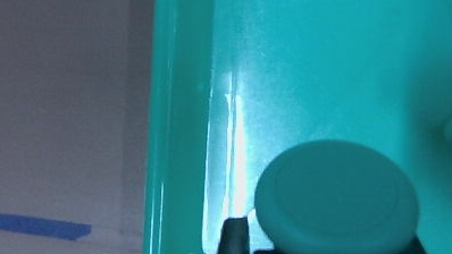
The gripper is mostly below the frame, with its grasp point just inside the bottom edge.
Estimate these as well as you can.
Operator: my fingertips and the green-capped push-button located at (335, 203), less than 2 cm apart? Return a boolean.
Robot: False
